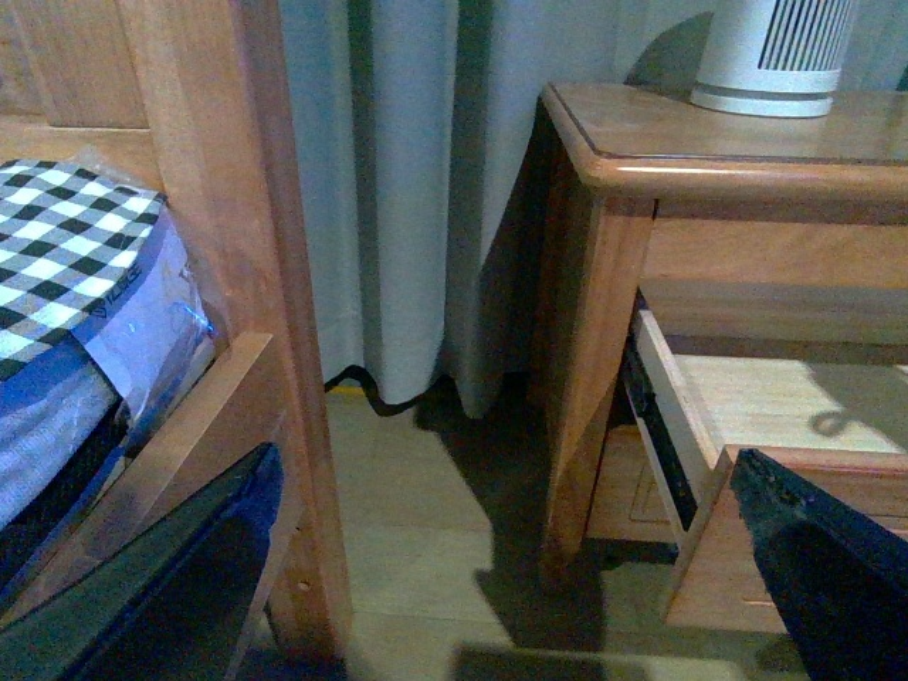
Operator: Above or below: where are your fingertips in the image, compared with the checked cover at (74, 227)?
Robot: In the image, the fingertips are below the checked cover at (74, 227).
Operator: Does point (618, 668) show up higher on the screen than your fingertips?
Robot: No.
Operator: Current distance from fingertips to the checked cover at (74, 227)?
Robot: I estimate 26.7 centimetres.
